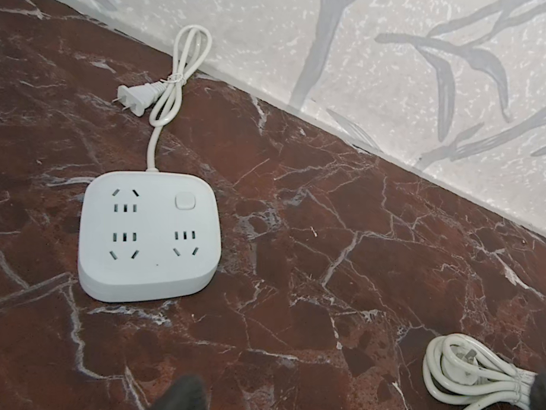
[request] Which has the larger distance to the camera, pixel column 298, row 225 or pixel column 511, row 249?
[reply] pixel column 511, row 249
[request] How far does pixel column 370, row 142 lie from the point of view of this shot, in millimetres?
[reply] 569
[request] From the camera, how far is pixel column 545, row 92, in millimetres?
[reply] 445
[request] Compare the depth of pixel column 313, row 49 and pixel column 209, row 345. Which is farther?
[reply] pixel column 313, row 49
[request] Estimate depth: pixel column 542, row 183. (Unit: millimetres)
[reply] 536
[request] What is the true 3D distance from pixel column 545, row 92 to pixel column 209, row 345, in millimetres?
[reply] 472
